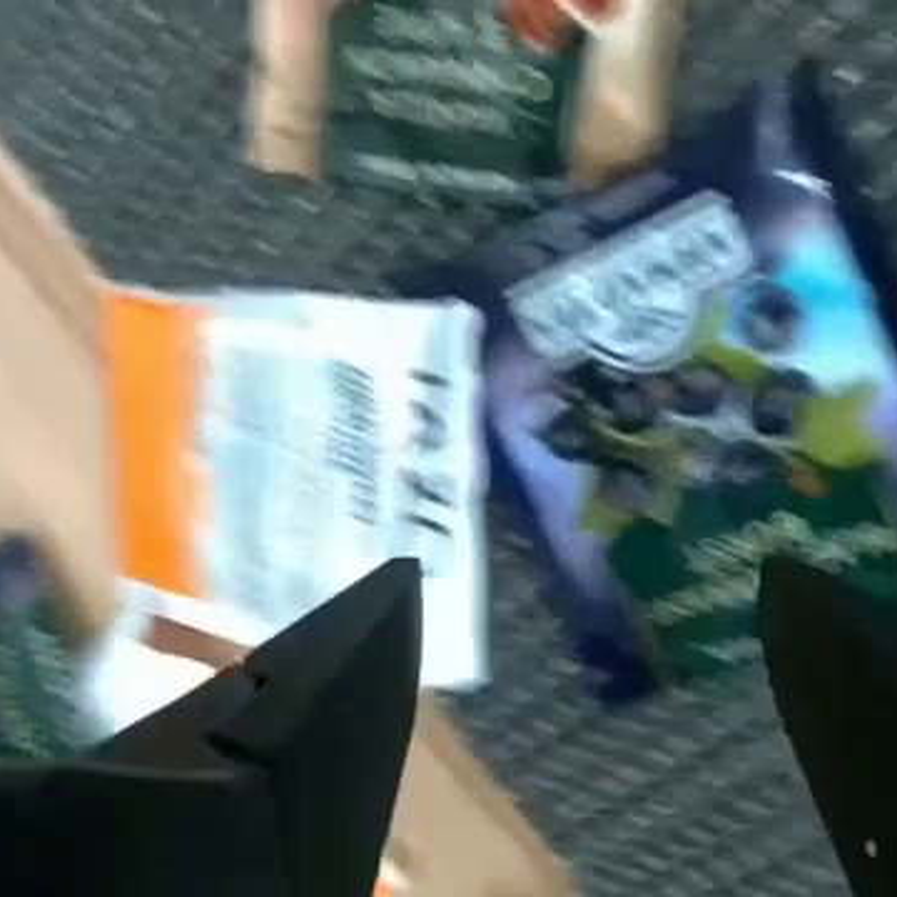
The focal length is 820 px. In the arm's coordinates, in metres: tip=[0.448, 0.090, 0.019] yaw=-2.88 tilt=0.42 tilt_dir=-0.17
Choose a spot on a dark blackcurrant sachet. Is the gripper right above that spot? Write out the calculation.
Dark blackcurrant sachet: pixel (721, 422)
Spot straight below the gripper: (641, 545)
Offset right in the image ≈ 0.011 m
Offset up in the image ≈ 0.020 m
Image right, in the arm's axes = (cos(yaw), sin(yaw)) = (cos(-2.88), sin(-2.88)) = (-0.966, -0.259)
Image up, in the arm's axes = (-sin(yaw), cos(yaw)) = (0.259, -0.966)
Move = offset right * image right + offset up * image up = 0.011 * (-0.966, -0.259) + 0.020 * (0.259, -0.966) = (-0.005, -0.022) m
Target = tip + move = (0.448, 0.090) + (-0.005, -0.022) = (0.443, 0.068) m
Length of the move = sqrt((-0.005)^2 + (-0.022)^2) = 0.023 m
Lined up (within 0.02 m)? 0.023 >= 0.02, so no
